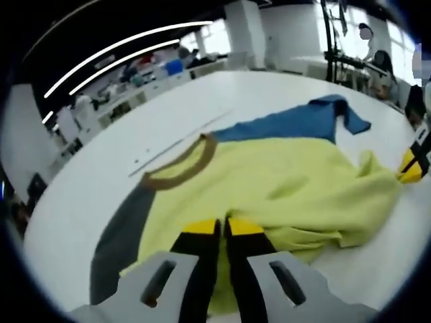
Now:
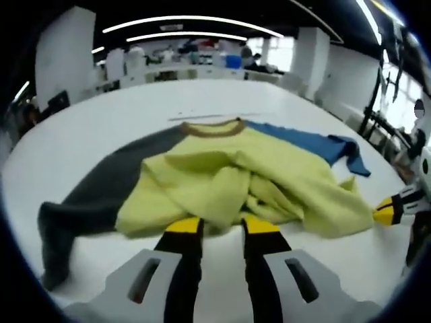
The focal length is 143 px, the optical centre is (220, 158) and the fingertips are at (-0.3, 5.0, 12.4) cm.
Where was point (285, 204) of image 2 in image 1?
[316, 236]
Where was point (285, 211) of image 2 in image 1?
[319, 243]
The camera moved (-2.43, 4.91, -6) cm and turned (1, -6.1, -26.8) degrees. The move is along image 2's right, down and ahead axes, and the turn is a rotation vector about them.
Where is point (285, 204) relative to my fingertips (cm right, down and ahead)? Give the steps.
Match in image 1: (316, 236)
Lens distortion: too large to triangulate
Depth by eye ~ 13.0 cm
Right of the camera ~ 6.5 cm
Down from the camera ~ 4.6 cm
Offset = (right, down, depth) - fingertips = (6.5, 4.6, 13.0) - (-0.3, 5.0, 12.4) = (6.8, -0.4, 0.6) cm
Is that point where the fingertips would close? no
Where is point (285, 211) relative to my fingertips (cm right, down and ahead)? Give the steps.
Match in image 1: (319, 243)
Lens distortion: too large to triangulate
Depth by eye ~ 13.3 cm
Right of the camera ~ 6.8 cm
Down from the camera ~ 5.6 cm
Offset = (right, down, depth) - fingertips = (6.8, 5.6, 13.3) - (-0.3, 5.0, 12.4) = (7.1, 0.6, 0.9) cm
Is that point where the fingertips would close? no
